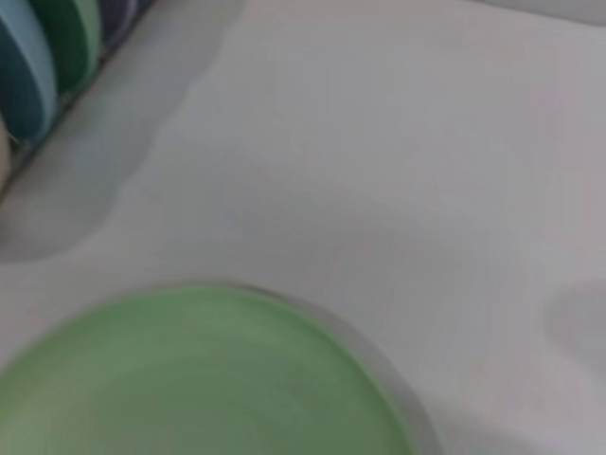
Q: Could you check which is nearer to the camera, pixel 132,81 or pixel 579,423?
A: Pixel 579,423.
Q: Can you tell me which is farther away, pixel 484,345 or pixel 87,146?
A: Pixel 87,146.
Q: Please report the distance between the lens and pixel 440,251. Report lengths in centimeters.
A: 29.9 cm.
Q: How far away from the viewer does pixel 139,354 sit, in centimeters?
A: 27.0 cm.
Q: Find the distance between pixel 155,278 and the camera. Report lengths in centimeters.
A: 30.2 cm.
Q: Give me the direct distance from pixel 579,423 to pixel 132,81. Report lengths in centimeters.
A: 31.8 cm.
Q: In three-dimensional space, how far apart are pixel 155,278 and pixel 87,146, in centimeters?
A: 10.5 cm.
